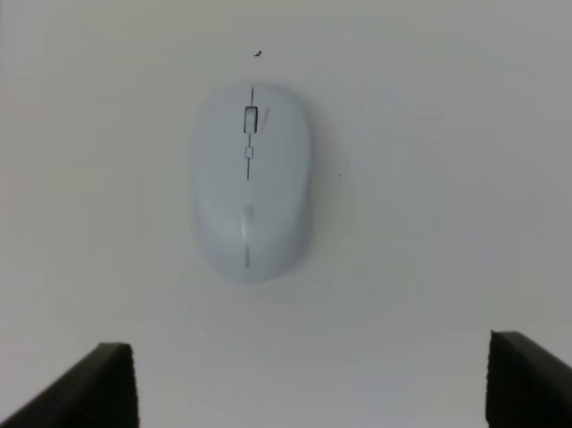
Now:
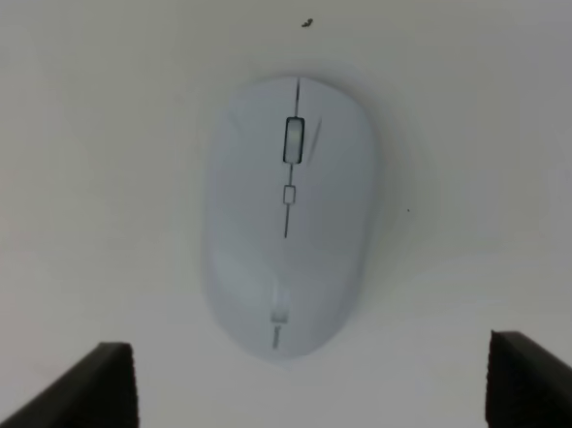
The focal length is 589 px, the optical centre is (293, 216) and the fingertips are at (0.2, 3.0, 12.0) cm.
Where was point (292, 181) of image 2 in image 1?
[250, 144]
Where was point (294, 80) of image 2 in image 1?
[249, 85]
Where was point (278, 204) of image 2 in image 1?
[241, 158]
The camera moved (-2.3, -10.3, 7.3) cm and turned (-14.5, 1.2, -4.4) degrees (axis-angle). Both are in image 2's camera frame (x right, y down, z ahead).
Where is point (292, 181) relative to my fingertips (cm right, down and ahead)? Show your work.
Same point in image 1: (250, 144)
Lens distortion: small
Without the rotation = (250, 144) rotated by (14.5, -1.2, 4.4) degrees = (246, -20)
Parallax in y = -20 - 181 = -201 px
Pixels from centre = -20 - 216 = -236 px
Depth = (focal length * move down - pixels from centre * move ahead) / parallax = (589 * (-10.3) - (-236) * 7.3) / (-201) = (-6066.7 - (-1722.8)) / (-201) = -4343.9 / (-201) = 21.6 cm
Right of the camera = (x - centre x) * depth / focal length = (292 - 293) * 21.6 / 589 = 0.0 cm
Down from the camera = (y - centre y) * depth / focal length = (181 - 216) * 21.6 / 589 = -1.3 cm
Offset = (right, down, depth) - fingertips = (0.0, -1.3, 21.6) - (0.2, 3.0, 12.0) = (-0.2, -4.3, 9.6) cm
Between the fingers? no
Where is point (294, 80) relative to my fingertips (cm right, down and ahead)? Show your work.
Same point in image 1: (249, 85)
Lens distortion: small
Without the rotation = (249, 85) rotated by (14.5, -1.2, 4.4) degrees = (249, -89)
Parallax in y = -89 - 80 = -169 px
Pixels from centre = -89 - 216 = -305 px
Depth = (focal length * move down - pixels from centre * move ahead) / parallax = (589 * (-10.3) - (-305) * 7.3) / (-169) = (-6066.7 - (-2226.5)) / (-169) = -3840.2 / (-169) = 22.7 cm
Right of the camera = (x - centre x) * depth / focal length = (294 - 293) * 22.7 / 589 = 0.0 cm
Down from the camera = (y - centre y) * depth / focal length = (80 - 216) * 22.7 / 589 = -5.2 cm
Offset = (right, down, depth) - fingertips = (0.0, -5.2, 22.7) - (0.2, 3.0, 12.0) = (-0.2, -8.2, 10.7) cm
Between the fingers? no
